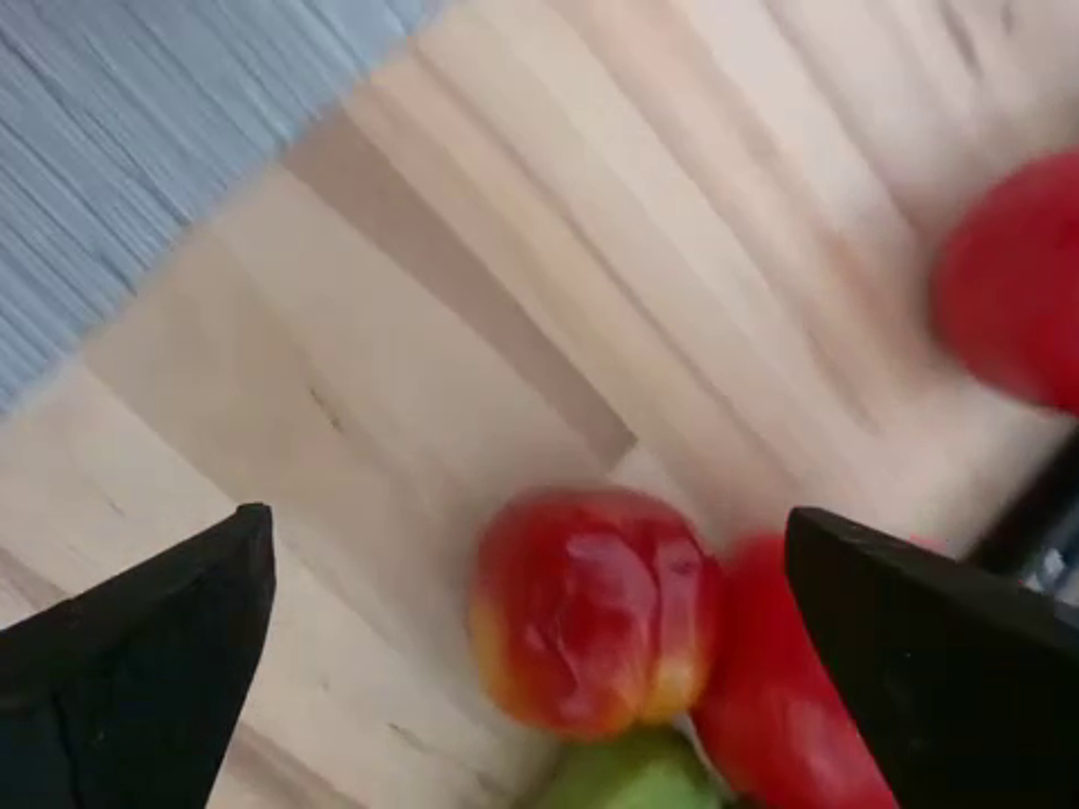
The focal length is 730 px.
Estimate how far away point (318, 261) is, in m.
0.190
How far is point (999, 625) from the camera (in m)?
0.069
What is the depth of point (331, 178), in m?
0.189
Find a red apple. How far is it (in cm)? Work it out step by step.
Location: (596, 621)
Endpoints: (468, 613), (718, 613)
Span in the image = 718 - 468 = 250 px
True span: about 5.9 cm
Distance = focal length * true span / span in the image = 730 * 5.9 / 250 = 17.2 cm
